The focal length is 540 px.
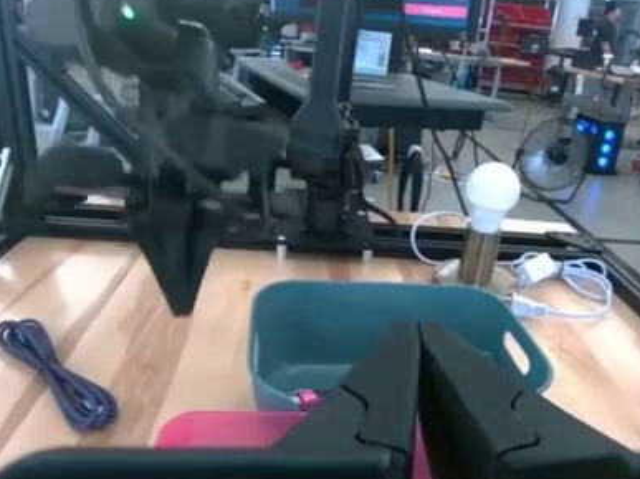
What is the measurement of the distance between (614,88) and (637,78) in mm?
312

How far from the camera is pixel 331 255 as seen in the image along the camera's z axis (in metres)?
0.668

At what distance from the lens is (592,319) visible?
1.843ft

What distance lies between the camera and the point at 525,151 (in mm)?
3419

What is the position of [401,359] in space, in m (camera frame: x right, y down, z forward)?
(0.013, 0.019, 0.083)

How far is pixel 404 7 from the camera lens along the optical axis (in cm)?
92.4

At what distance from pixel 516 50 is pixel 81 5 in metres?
4.599

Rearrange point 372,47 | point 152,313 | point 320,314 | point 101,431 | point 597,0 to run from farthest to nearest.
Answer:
1. point 597,0
2. point 372,47
3. point 152,313
4. point 320,314
5. point 101,431

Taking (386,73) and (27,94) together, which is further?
(386,73)

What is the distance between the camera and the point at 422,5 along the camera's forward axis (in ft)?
2.933

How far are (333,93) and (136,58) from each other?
0.921 ft

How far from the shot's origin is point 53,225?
66.4 cm

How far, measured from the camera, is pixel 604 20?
13.436ft

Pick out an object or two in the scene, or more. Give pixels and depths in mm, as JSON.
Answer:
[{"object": "lamp", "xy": [491, 197], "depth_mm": 551}]

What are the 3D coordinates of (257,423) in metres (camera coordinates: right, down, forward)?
(-0.035, 0.106, 0.311)

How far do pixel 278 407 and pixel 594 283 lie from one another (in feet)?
1.543

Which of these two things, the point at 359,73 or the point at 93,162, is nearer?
the point at 93,162

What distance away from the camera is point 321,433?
62mm
